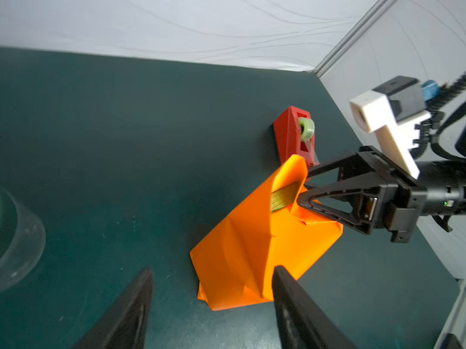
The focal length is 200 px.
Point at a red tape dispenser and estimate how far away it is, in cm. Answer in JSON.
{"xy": [292, 135], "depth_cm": 42.0}
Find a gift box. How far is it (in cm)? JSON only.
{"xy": [233, 250], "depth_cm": 18.5}
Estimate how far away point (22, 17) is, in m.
0.28
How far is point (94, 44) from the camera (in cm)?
34.7
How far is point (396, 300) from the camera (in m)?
0.41
